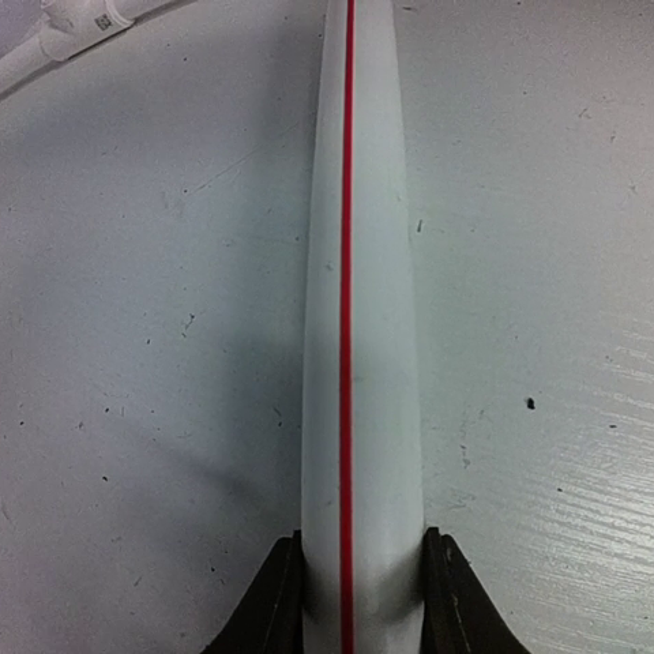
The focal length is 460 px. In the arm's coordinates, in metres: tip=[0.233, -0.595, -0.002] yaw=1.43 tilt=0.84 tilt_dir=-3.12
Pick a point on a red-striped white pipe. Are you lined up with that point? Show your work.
Red-striped white pipe: pixel (363, 462)
Where the gripper would land if it went straight down: (372, 553)
Gap right in the picture ≈ -0.001 m
Gap up in the picture ≈ 0.021 m
Picture right, in the arm's axes = (cos(yaw), sin(yaw)) = (cos(1.43), sin(1.43)) = (0.140, 0.990)
Picture up, in the arm's axes = (-sin(yaw), cos(yaw)) = (-0.990, 0.140)
Move = gap right * picture right + gap up * picture up = -0.001 * (0.140, 0.990) + 0.021 * (-0.990, 0.140) = (-0.021, 0.002) m
Target = tip + move = (0.233, -0.595) + (-0.021, 0.002) = (0.212, -0.593) m
Distance to move = sqrt((-0.021)^2 + 0.002^2) = 0.021 m
Lined up (within 0.02 m)? 0.021 >= 0.02, so no
